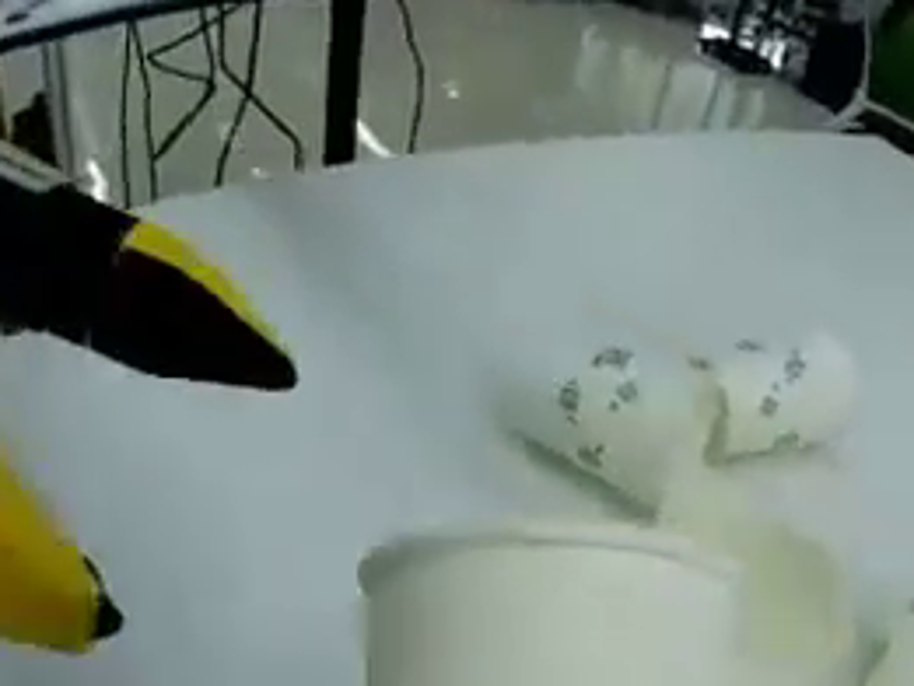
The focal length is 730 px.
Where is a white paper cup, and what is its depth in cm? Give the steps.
Pixel: (621, 411)
Edges: (575, 470), (647, 350)
Size in pixels = √((647 - 575)² + (470 - 350)²) = 140 px
Actual size ≈ 6.4 cm
Distance = focal length · actual size / size in pixels = 730 · 6.4 / 140 = 33.4 cm
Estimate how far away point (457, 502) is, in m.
0.34
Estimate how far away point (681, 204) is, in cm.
61.3
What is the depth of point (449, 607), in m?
0.10
